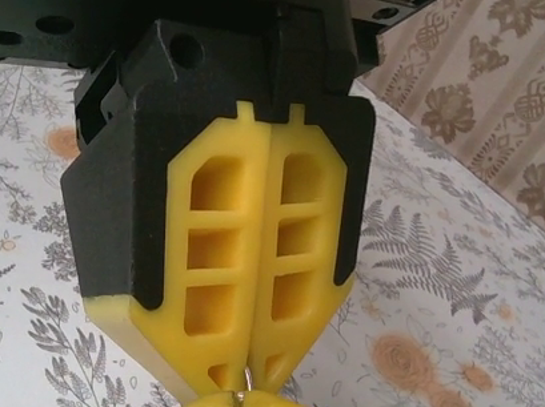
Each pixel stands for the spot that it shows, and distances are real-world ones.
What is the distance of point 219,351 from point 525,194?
55.8 cm

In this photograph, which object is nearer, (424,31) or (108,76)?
(108,76)

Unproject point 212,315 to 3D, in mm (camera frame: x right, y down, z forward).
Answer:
(-12, 22, 100)

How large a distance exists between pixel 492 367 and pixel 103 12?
0.370m

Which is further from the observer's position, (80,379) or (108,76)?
(80,379)

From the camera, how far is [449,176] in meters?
0.556

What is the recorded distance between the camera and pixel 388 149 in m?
0.556

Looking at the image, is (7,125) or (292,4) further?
(7,125)

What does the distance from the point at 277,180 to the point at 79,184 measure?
4.3 centimetres

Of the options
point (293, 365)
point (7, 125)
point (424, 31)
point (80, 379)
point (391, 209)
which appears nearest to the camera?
point (293, 365)

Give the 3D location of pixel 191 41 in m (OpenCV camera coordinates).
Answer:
(-0.014, -0.028, 0.090)

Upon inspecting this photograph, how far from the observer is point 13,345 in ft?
0.874

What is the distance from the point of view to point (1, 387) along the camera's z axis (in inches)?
9.76

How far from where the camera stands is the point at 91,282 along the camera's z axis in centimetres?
10.4

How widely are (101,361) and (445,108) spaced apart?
19.49 inches

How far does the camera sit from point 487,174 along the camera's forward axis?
0.603 metres

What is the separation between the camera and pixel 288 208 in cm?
10.1

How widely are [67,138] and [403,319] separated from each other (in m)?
0.290

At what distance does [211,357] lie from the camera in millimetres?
97

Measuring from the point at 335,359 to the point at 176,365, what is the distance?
0.837ft

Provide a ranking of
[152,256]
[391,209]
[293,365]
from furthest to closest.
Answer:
1. [391,209]
2. [293,365]
3. [152,256]

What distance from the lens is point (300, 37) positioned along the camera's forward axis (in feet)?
0.316

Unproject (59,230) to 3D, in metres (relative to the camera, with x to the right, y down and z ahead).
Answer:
(-0.141, 0.018, 0.333)
